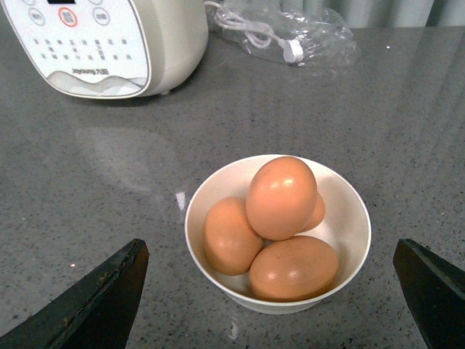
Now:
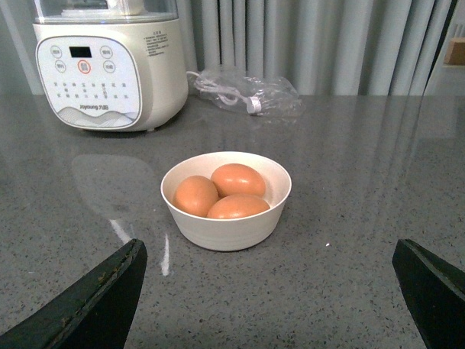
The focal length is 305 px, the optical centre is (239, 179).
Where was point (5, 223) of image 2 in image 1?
out of view
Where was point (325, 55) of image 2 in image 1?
out of view
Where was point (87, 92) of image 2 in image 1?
[78, 51]
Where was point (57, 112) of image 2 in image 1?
[46, 77]
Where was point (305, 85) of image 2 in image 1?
[358, 14]
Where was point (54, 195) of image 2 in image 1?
[53, 204]
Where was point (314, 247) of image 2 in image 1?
[394, 305]
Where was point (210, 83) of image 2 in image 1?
[235, 17]
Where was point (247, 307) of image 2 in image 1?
out of view
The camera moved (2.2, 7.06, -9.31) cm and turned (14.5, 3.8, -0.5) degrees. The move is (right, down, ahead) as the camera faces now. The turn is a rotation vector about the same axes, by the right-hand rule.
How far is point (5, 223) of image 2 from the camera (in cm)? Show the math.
Match in image 1: out of view, so can't triangulate
Estimated depth ≈ 30.4 cm
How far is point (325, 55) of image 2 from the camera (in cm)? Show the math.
Match in image 1: out of view, so can't triangulate
Estimated depth ≈ 68.4 cm
